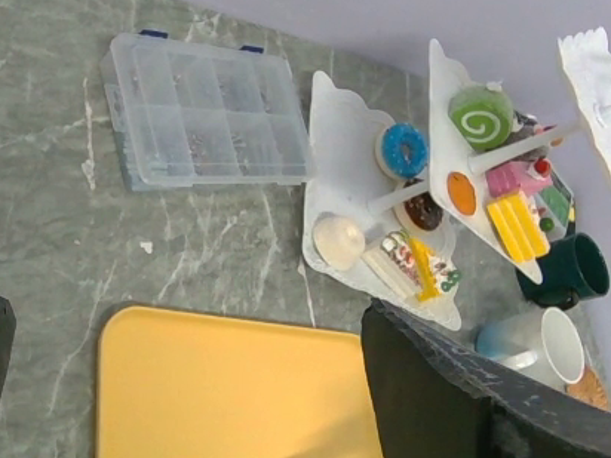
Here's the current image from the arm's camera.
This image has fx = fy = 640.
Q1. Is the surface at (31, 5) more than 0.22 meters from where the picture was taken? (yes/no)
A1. Yes

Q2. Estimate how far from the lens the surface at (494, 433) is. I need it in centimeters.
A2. 8.5

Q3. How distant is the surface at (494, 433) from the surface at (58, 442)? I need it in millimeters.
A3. 410

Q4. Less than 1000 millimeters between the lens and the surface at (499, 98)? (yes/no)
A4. Yes

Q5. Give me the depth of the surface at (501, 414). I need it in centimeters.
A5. 8.6

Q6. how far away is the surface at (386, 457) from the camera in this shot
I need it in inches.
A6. 5.2

